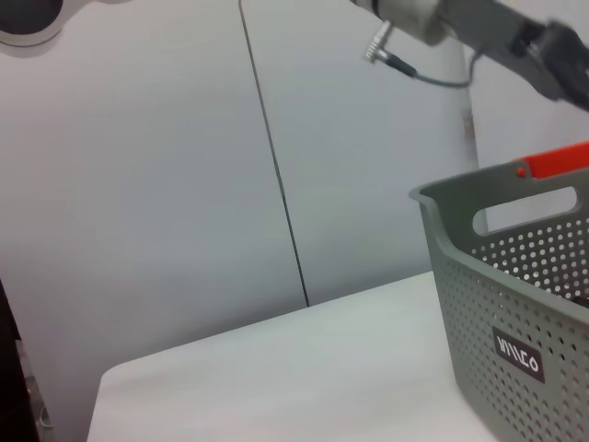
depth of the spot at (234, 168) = 78.4 cm
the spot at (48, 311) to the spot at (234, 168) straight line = 32.4 cm
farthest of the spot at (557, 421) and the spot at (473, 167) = The spot at (473, 167)
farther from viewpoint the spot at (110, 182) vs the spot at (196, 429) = The spot at (110, 182)
